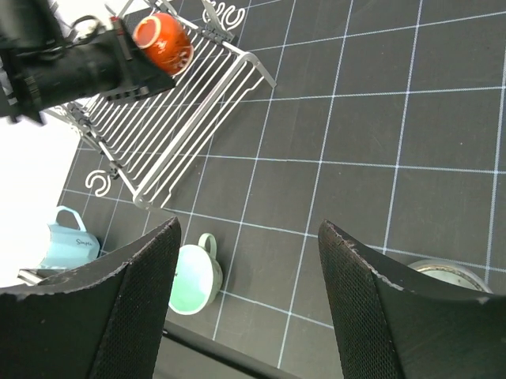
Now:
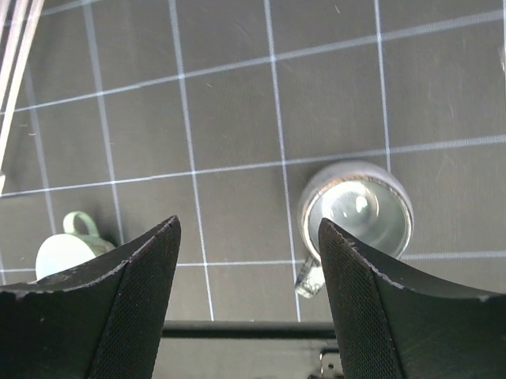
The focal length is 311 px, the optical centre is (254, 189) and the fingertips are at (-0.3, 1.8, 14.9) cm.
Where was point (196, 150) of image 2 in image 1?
[313, 218]
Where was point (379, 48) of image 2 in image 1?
[494, 180]
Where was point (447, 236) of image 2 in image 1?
out of view
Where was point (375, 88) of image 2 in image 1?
[483, 211]
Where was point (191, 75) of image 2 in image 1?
[328, 162]
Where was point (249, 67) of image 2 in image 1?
[375, 167]
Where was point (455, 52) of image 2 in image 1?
out of view
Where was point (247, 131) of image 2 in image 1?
[360, 215]
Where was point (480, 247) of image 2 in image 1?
out of view
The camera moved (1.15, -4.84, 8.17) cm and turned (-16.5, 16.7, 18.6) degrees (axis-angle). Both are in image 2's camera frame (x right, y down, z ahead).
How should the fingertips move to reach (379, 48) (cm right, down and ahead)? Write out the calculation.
Same point in image 1: (494, 180)
Lens distortion: small, but the parallax is too slight for a reliable depth
Depth ≈ 29.4 cm
Right of the camera ≈ 12.0 cm
Down from the camera ≈ -13.5 cm
From the fingertips = (right, down, depth) − fingertips = (12.0, -13.5, 29.4) − (-0.3, 1.8, 14.9) = (12.3, -15.3, 14.5) cm
Between the fingers? no
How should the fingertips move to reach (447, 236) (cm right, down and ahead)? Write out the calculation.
Same point in image 1: out of view, so can't triangulate
Depth ≈ 29.9 cm
Right of the camera ≈ 18.8 cm
Down from the camera ≈ 4.6 cm
From the fingertips = (right, down, depth) − fingertips = (18.8, 4.6, 29.9) − (-0.3, 1.8, 14.9) = (19.1, 2.8, 15.0) cm
Between the fingers? no
